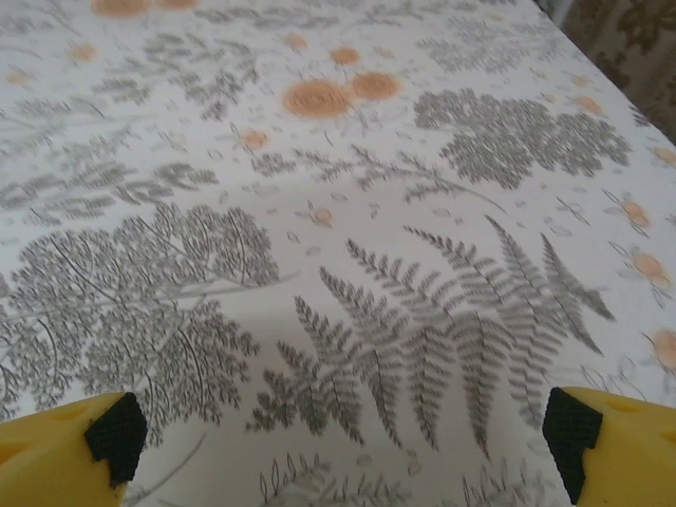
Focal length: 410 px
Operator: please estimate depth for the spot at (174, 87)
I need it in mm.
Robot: 250
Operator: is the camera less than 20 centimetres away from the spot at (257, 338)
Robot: yep
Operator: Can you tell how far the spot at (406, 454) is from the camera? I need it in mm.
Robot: 140
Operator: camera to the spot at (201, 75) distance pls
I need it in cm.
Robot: 26.0
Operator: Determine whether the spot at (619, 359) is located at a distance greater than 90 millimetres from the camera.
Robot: yep
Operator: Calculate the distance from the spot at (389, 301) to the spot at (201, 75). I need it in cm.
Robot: 19.2
